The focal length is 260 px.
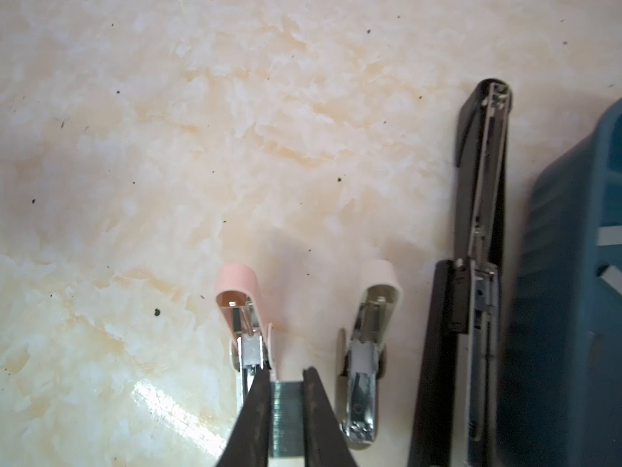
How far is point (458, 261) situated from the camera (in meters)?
0.183

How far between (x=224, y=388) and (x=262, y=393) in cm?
12.3

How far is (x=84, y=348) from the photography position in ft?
0.587

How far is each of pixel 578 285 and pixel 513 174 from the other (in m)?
0.104

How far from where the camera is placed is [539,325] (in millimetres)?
164

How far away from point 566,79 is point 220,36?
0.322m

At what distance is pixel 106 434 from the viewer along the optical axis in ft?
0.543

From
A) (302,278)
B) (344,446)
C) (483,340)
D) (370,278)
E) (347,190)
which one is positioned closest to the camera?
(344,446)

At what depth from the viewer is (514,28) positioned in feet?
0.883

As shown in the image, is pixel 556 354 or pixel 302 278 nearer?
pixel 556 354

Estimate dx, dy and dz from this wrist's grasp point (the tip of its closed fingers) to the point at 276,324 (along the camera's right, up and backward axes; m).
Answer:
(-0.015, -0.012, -0.096)

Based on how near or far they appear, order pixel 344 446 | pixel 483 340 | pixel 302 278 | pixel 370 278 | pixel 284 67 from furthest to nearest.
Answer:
1. pixel 284 67
2. pixel 302 278
3. pixel 483 340
4. pixel 370 278
5. pixel 344 446

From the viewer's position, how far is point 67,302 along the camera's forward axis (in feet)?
0.614

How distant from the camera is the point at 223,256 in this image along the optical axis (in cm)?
20.1

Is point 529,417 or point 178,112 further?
point 178,112

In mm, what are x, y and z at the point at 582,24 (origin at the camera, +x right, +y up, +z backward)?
(249, 182, -271)

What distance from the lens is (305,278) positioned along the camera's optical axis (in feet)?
0.653

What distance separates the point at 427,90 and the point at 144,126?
0.263 m

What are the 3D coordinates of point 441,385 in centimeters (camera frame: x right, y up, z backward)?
(7.9, -8.7, -17.0)

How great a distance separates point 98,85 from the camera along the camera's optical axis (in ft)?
0.799

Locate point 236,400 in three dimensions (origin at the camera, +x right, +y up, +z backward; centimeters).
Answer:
(-5.2, -10.8, -17.5)

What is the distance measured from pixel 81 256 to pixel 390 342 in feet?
0.821

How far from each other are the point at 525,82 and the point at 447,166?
0.354ft

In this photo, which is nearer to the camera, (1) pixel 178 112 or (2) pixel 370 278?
(2) pixel 370 278

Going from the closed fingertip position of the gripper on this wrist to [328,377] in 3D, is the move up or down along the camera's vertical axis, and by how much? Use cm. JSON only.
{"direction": "down", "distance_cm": 4.1}

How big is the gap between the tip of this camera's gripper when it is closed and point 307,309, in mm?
100

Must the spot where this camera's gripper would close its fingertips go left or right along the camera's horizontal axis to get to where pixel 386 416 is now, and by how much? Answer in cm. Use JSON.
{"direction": "right", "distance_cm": 5.9}
